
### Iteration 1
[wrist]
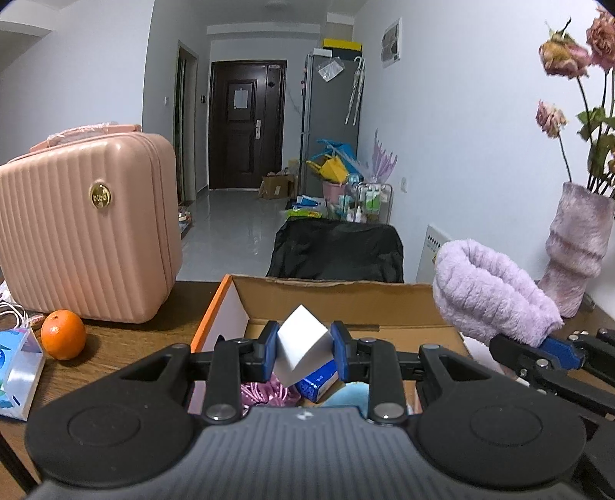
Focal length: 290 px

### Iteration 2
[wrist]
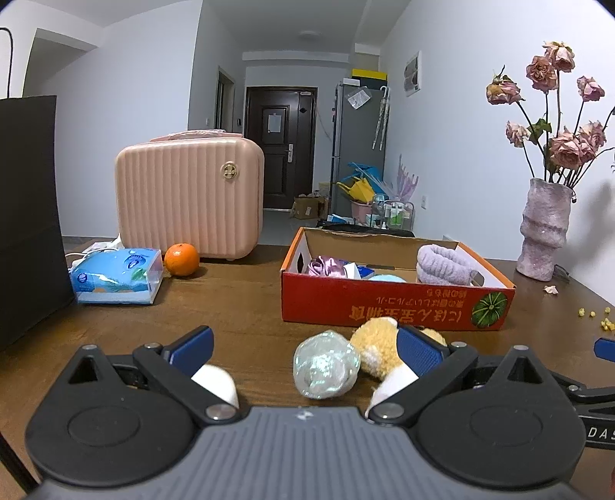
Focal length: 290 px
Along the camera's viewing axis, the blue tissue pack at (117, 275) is 35.6 centimetres out.
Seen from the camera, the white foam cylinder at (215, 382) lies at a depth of 21.6 centimetres.
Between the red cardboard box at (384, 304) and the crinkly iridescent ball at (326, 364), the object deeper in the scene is the red cardboard box.
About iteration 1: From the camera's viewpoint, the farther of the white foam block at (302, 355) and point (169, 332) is point (169, 332).
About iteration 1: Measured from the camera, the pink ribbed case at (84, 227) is 25.1 centimetres away.
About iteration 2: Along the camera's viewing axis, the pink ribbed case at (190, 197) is 50.1 centimetres out.
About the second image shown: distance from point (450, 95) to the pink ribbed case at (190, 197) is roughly 164.0 centimetres
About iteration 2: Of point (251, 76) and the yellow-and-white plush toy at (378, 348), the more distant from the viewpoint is point (251, 76).
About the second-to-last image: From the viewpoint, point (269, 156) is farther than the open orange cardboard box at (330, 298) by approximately 406.9 centimetres.
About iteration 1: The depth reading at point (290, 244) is 112.0 centimetres.
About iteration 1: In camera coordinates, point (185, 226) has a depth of 272.0 centimetres.
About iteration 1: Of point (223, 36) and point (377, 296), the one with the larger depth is point (223, 36).
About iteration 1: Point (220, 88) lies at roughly 383.4 centimetres from the camera.
